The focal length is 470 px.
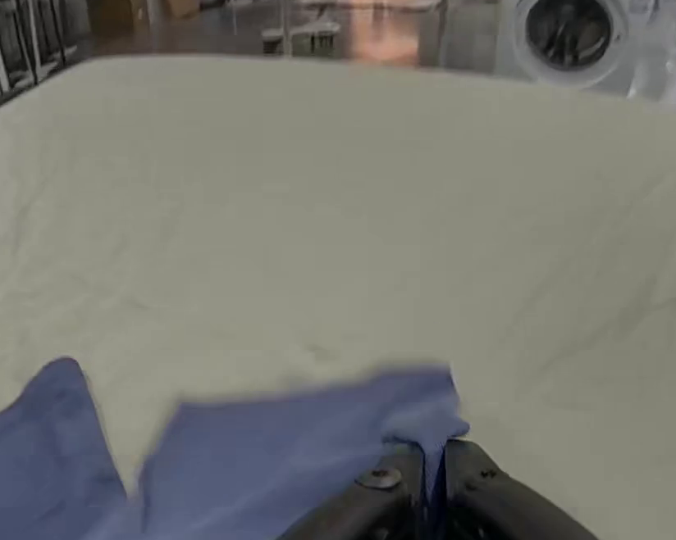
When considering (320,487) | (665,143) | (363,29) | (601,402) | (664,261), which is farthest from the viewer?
(363,29)

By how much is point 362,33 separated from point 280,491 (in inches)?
153.65

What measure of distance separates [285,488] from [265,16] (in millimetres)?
5053

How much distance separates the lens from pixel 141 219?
0.44m

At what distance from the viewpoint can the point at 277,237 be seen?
1.289 feet

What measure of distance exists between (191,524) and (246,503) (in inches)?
0.91

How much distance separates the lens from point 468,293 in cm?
32.0

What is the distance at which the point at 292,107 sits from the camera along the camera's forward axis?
2.034 feet

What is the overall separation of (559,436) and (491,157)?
327mm

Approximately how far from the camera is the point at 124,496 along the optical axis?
17.0 centimetres

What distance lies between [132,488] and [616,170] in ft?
1.67

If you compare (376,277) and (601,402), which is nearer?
(601,402)

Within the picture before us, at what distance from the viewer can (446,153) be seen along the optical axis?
48.3 cm

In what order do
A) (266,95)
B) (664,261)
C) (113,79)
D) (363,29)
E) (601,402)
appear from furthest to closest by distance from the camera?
(363,29)
(113,79)
(266,95)
(664,261)
(601,402)

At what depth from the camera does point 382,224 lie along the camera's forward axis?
394 mm

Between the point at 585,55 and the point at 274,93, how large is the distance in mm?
1527

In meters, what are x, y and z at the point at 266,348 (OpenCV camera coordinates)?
(-0.048, 0.051, 0.304)

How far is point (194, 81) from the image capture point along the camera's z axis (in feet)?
2.53

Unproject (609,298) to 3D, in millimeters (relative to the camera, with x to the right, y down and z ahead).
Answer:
(195, 23, 297)

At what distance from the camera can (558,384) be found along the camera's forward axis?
253mm

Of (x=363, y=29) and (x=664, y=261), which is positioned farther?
(x=363, y=29)

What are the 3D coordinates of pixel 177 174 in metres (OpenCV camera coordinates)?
(-0.182, -0.103, 0.500)

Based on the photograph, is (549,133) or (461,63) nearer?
(549,133)
